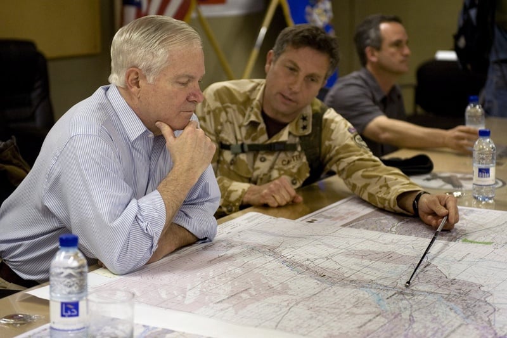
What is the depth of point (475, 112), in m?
3.191
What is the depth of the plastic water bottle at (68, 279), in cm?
113.6
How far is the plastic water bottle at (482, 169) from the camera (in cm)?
229.1
